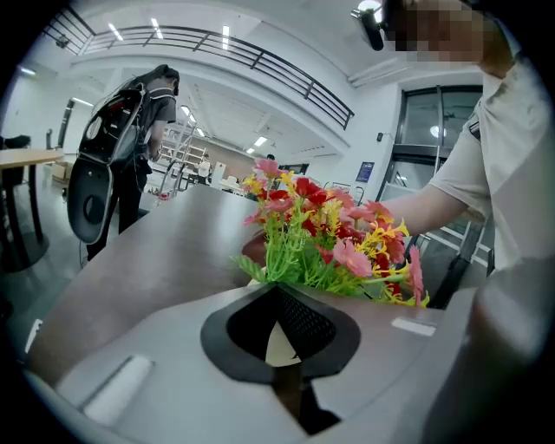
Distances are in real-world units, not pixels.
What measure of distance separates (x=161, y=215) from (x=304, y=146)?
15.067ft

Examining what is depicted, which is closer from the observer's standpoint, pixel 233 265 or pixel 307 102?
pixel 233 265

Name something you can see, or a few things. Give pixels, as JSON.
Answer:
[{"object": "chair", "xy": [113, 165]}, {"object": "flowers", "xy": [329, 234]}, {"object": "pot", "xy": [279, 340]}]

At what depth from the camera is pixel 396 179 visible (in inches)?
79.05

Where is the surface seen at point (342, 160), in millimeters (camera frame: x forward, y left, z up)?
(2905, -1613, 1472)

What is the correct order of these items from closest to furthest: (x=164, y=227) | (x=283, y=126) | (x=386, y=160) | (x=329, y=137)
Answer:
(x=164, y=227)
(x=386, y=160)
(x=329, y=137)
(x=283, y=126)

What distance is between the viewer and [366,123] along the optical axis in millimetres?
2345

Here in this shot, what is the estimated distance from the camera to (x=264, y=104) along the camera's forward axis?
2.000 meters

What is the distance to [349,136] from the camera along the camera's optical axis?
2679 millimetres

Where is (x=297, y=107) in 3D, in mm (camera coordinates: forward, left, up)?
(2119, -410, 2229)

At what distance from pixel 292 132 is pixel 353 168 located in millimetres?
2016

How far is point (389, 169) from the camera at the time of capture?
2112mm

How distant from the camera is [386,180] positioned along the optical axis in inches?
85.31

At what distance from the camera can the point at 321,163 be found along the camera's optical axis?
361.1 centimetres

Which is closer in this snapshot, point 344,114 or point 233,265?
point 233,265

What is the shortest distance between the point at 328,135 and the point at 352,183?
1.205 meters

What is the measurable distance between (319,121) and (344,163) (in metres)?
1.135

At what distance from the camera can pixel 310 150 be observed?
4025 millimetres
